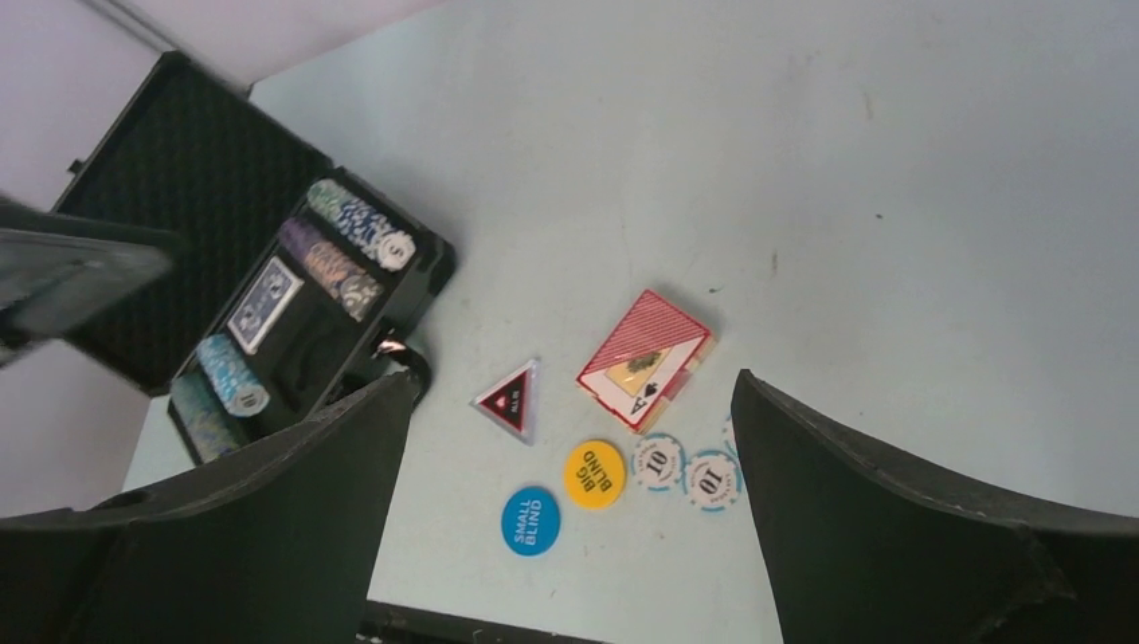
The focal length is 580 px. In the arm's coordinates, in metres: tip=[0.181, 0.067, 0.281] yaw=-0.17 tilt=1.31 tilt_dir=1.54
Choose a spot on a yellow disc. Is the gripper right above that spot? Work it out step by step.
Yellow disc: at (595, 463)
Spot straight below the gripper: (768, 489)
Offset right in the picture ≈ -0.122 m
Offset up in the picture ≈ 0.025 m
Picture right, in the arm's axes = (cos(yaw), sin(yaw)) = (cos(-0.17), sin(-0.17)) = (0.986, -0.169)
Picture up, in the arm's axes = (-sin(yaw), cos(yaw)) = (0.169, 0.986)
Move = offset right × picture right + offset up × picture up = -0.122 × (0.986, -0.169) + 0.025 × (0.169, 0.986) = (-0.116, 0.045) m
New position = tip + move = (0.181, 0.067) + (-0.116, 0.045) = (0.065, 0.112) m
Distance to move = √((-0.116)² + 0.045²) = 0.124 m
Lined up (within 0.02 m)? 0.124 ≥ 0.02, so no
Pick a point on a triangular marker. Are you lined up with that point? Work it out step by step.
Triangular marker: at (504, 403)
Spot straight below the gripper: (768, 489)
Offset right in the picture ≈ -0.206 m
Offset up in the picture ≈ 0.081 m
Picture right, in the arm's axes = (cos(yaw), sin(yaw)) = (cos(-0.17), sin(-0.17)) = (0.986, -0.169)
Picture up, in the arm's axes = (-sin(yaw), cos(yaw)) = (0.169, 0.986)
Move = offset right × picture right + offset up × picture up = -0.206 × (0.986, -0.169) + 0.081 × (0.169, 0.986) = (-0.189, 0.115) m
New position = tip + move = (0.181, 0.067) + (-0.189, 0.115) = (-0.008, 0.182) m
Distance to move = √((-0.189)² + 0.115²) = 0.221 m
Lined up (within 0.02 m)? 0.221 ≥ 0.02, so no
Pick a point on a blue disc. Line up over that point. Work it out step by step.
Blue disc: at (532, 515)
Spot straight below the gripper: (768, 489)
Offset right in the picture ≈ -0.177 m
Offset up in the picture ≈ -0.011 m
Picture right, in the arm's axes = (cos(yaw), sin(yaw)) = (cos(-0.17), sin(-0.17)) = (0.986, -0.169)
Picture up, in the arm's axes = (-sin(yaw), cos(yaw)) = (0.169, 0.986)
Move = offset right × picture right + offset up × picture up = -0.177 × (0.986, -0.169) + (-0.011) × (0.169, 0.986) = (-0.176, 0.019) m
New position = tip + move = (0.181, 0.067) + (-0.176, 0.019) = (0.005, 0.086) m
Distance to move = √((-0.176)² + 0.019²) = 0.177 m
Lined up already (within 0.02 m)? 0.177 ≥ 0.02, so no
